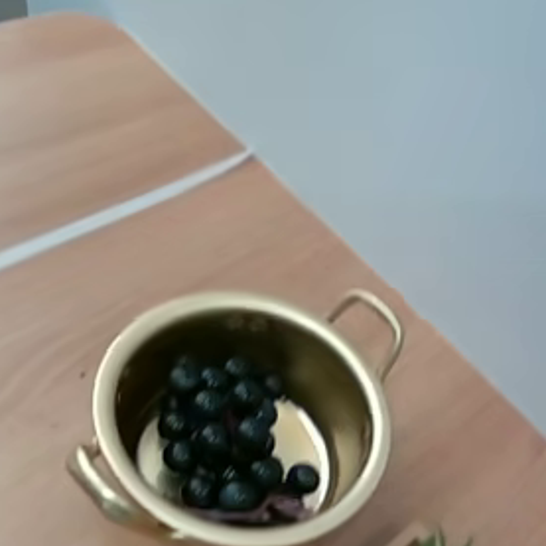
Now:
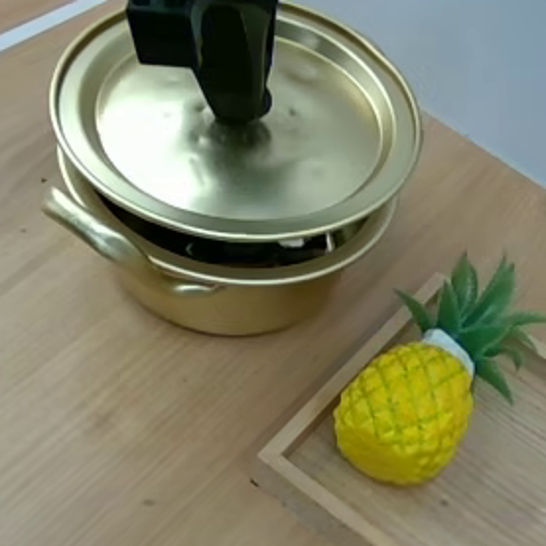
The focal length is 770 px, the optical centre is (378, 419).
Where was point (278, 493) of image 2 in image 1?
out of view
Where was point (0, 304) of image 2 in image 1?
[20, 498]
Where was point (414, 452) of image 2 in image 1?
out of view
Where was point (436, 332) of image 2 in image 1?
out of view
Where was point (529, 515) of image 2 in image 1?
out of view
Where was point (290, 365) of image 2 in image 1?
out of view
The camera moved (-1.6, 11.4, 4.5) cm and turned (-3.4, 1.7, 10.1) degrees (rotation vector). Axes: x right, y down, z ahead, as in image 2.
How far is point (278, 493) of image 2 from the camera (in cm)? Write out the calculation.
Same point in image 1: out of view, so can't triangulate
Depth ≈ 36.3 cm
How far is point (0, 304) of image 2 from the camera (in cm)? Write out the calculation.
Same point in image 1: (20, 498)
Lens distortion: small
With the camera's turn undone = (20, 498) rotated by (3.4, -1.7, -10.1) degrees = (10, 517)
Disparity in y = 517 − 304 = 213 px
Pixels from centre = 517 − 419 = 98 px
Depth = (focal length × move down − pixels from centre × move ahead) / disparity = (770 × 11.4 − 98 × 4.5) / 213 = (8778 − 441) / 213 = 8337 / 213 = 39.1 cm
